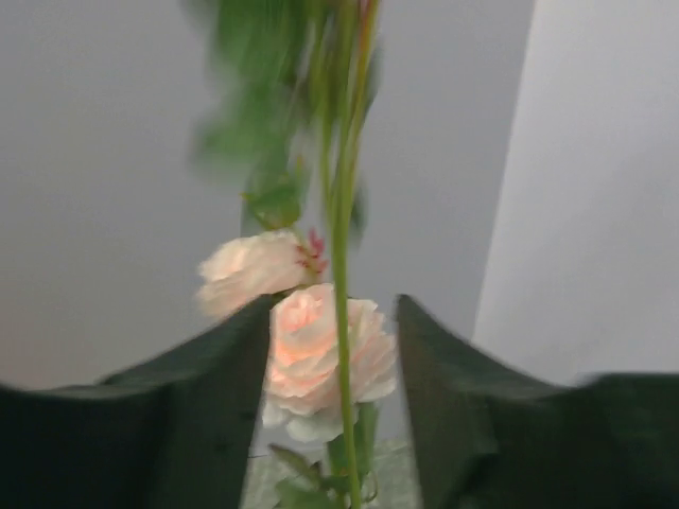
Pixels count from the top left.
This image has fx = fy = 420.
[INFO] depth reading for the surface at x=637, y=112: 0.369 meters
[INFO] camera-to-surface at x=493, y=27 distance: 0.482 meters
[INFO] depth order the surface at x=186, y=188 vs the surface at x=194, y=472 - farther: the surface at x=186, y=188
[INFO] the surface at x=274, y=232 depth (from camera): 0.222 meters
